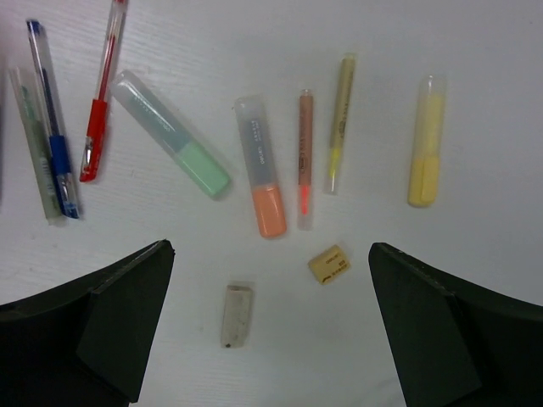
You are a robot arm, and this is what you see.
What direction, left or right, puts the gripper in line with the fat yellow marker near (430,110)? Right.
What's the lateral misalignment of the orange marker near (306,99) relative to the jaws in cm? 3.1 centimeters right.
Operator check: the blue pen left or right of TCP? Left.
gripper pushed 20 centimeters where it points... still short of the blue pen? No.
fingertips to the fat yellow marker near (430,110), forward component along the approach axis only in cm? 17.7 centimeters.
